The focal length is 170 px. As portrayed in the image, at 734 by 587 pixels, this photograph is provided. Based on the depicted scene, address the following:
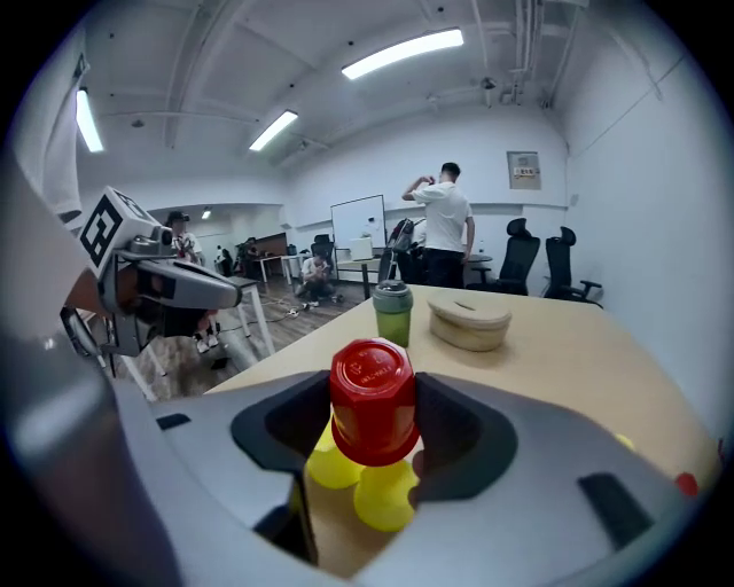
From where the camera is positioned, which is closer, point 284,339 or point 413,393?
point 413,393

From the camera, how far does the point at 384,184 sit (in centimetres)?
270.6

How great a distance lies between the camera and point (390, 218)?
2.86m

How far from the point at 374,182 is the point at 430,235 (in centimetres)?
195.6

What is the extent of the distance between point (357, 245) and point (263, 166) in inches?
144.78

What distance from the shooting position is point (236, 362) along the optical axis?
4.454ft

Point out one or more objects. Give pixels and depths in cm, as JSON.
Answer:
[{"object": "upturned red cup", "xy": [373, 397], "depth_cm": 7.6}]

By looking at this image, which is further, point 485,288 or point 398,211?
point 398,211

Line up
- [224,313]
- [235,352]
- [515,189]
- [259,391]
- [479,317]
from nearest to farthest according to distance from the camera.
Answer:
[259,391], [479,317], [235,352], [515,189], [224,313]

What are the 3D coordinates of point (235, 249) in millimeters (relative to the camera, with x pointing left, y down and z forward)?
(4730, -1359, 4926)

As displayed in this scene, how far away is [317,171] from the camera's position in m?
3.38

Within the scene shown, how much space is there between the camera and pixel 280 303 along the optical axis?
292.9 cm

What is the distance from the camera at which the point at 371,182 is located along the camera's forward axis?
282.9cm

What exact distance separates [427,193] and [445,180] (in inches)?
11.64

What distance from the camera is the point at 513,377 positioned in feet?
0.82

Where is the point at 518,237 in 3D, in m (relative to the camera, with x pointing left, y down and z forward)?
(-1.468, -0.518, 1.413)

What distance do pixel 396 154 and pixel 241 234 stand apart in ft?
18.17

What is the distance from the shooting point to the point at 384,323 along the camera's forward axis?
362 mm
